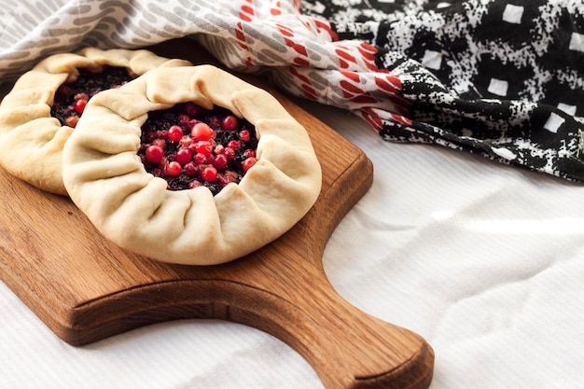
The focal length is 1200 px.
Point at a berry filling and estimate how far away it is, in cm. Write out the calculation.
Pixel: (197, 146)
Endpoints: (141, 143), (255, 151)
Size in the image = √((255 − 141)² + (151 − 143)²) = 114 px
True size ≈ 6.5 cm
Distance = focal length × true size / size in the image = 1200 × 6.5 / 114 = 68.4 cm
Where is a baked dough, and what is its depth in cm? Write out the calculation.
Pixel: (193, 209)
Endpoints: (64, 159), (320, 185)
Size in the image = √((320 − 64)² + (185 − 159)²) = 257 px
True size ≈ 14.0 cm
Distance = focal length × true size / size in the image = 1200 × 14.0 / 257 = 65.4 cm
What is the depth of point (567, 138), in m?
0.740
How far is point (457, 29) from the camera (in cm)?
78.6
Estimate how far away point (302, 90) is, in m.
0.767
